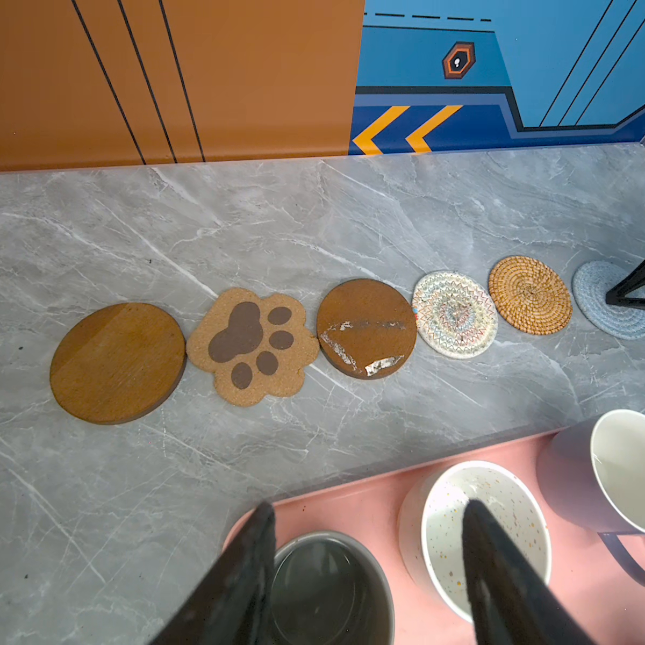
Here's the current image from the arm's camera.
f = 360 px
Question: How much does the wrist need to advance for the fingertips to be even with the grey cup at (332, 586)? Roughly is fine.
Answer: 10 cm

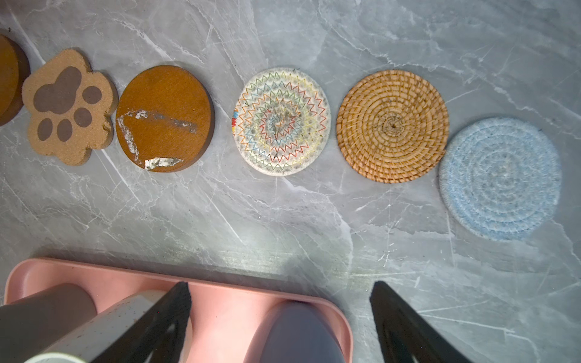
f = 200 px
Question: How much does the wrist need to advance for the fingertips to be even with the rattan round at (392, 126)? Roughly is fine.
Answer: 14 cm

